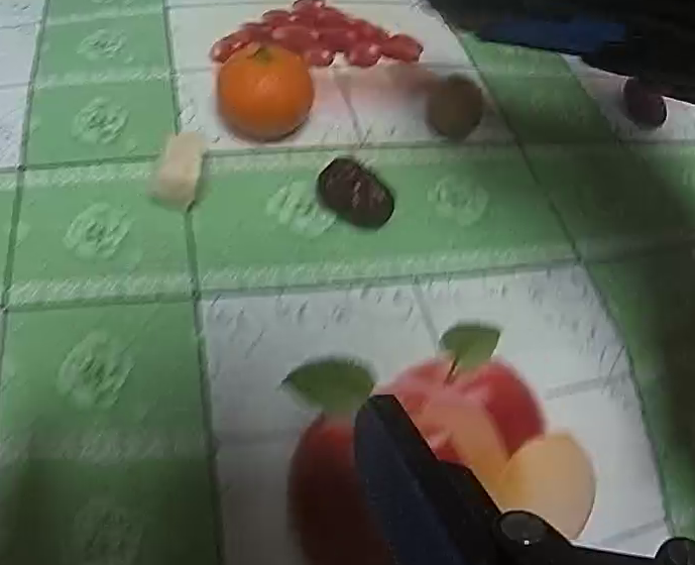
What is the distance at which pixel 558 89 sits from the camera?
0.901 ft

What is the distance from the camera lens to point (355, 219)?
0.671 ft

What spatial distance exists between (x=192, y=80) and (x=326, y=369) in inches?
5.18

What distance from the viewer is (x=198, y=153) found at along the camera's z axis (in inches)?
7.53

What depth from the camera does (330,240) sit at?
201 millimetres

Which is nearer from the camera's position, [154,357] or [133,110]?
[154,357]

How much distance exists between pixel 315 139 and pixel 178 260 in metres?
0.073

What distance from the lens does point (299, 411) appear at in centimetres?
16.6

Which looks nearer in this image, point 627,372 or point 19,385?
point 19,385

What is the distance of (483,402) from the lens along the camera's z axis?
178 millimetres

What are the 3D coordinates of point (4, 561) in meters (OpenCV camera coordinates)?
(-0.080, 0.072, 0.126)

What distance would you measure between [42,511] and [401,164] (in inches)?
6.52

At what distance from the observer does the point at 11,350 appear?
0.517ft

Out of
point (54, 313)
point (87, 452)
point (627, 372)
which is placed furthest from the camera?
point (627, 372)

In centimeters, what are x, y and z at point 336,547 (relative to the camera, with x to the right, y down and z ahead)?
(0.0, 6.6, 14.8)

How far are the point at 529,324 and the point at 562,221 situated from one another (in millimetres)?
51

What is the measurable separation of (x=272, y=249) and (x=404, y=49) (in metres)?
0.128

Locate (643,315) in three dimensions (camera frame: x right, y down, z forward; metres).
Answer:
(0.109, 0.013, 0.209)

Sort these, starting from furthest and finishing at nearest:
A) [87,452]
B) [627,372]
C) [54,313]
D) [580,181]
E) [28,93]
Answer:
[580,181] → [28,93] → [627,372] → [54,313] → [87,452]

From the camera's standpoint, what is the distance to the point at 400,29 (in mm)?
276

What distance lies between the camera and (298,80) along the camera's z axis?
20.8cm

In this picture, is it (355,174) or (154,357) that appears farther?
(355,174)
